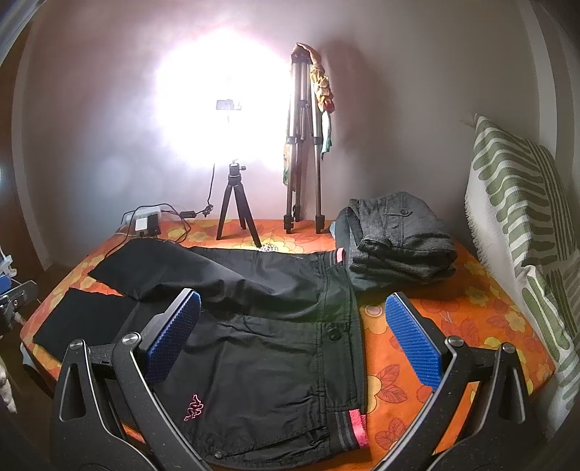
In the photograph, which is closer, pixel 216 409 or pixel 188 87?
pixel 216 409

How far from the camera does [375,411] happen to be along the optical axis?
189 millimetres

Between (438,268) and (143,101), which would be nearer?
(438,268)

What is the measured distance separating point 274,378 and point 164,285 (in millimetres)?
249

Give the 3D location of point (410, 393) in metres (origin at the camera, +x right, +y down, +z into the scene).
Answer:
(0.157, 0.214, 0.203)

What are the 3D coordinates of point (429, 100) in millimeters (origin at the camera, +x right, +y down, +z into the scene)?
(412, -386, 488)

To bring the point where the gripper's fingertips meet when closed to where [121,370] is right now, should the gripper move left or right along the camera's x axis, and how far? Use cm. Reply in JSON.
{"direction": "left", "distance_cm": 5.4}

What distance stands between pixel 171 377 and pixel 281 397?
14.8 centimetres

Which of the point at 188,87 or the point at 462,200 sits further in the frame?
the point at 462,200

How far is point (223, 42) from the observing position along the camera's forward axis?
1.431 ft

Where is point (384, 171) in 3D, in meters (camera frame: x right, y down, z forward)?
(0.275, -0.172, 0.598)

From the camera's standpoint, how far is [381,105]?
1.695 feet

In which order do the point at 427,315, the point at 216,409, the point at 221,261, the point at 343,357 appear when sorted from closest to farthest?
the point at 216,409 < the point at 343,357 < the point at 427,315 < the point at 221,261

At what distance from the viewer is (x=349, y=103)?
0.524 metres

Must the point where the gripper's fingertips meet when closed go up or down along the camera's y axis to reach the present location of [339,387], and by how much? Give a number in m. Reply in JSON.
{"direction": "down", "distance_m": 0.158}

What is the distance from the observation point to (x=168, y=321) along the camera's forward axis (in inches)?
2.95

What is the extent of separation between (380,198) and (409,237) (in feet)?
0.559

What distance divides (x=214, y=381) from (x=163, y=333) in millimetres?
225

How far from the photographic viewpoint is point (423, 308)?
34.1 cm

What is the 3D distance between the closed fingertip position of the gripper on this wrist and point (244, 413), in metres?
0.192

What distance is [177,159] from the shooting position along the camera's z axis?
0.602 metres

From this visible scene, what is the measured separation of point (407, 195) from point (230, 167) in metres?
0.443

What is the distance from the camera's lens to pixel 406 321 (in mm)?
82

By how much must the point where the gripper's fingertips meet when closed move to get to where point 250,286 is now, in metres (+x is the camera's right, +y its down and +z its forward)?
(-0.067, 0.056, 0.223)

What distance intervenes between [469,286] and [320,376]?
15.67 inches

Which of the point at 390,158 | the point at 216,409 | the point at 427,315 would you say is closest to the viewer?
the point at 216,409

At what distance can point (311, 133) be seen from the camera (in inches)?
20.15
